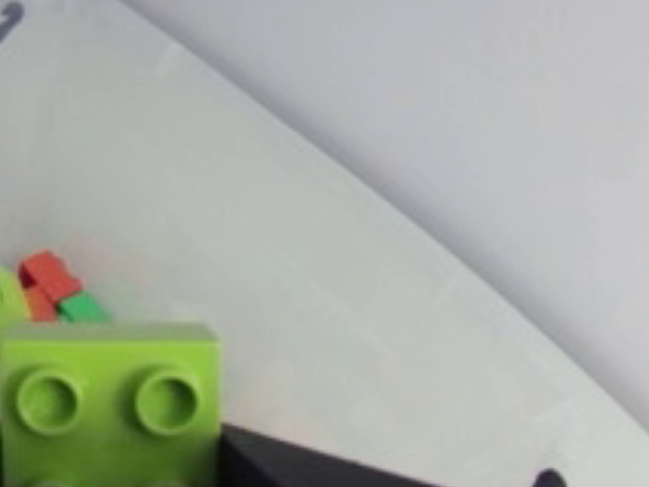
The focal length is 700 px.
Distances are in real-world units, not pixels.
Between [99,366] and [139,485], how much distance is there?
1.9 cm

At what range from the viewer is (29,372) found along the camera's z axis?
9.1 cm

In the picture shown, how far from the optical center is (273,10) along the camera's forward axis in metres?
0.500

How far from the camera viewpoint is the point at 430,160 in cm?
48.8

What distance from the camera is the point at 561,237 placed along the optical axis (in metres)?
0.462

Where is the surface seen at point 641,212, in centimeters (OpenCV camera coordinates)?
(21.5, -2.0, 43.2)

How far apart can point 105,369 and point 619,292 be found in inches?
17.15

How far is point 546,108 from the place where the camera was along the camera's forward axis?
0.438m

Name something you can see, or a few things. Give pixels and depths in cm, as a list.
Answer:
- lime green duplo brick [120, 402]: 9.5 cm

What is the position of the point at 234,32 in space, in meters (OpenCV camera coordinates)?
(-0.064, -0.163, 0.520)

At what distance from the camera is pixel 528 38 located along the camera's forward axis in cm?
42.7

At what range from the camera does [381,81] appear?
0.484 m

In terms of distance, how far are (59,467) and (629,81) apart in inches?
16.40

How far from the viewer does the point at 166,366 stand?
0.096 m

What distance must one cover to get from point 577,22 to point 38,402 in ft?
1.352
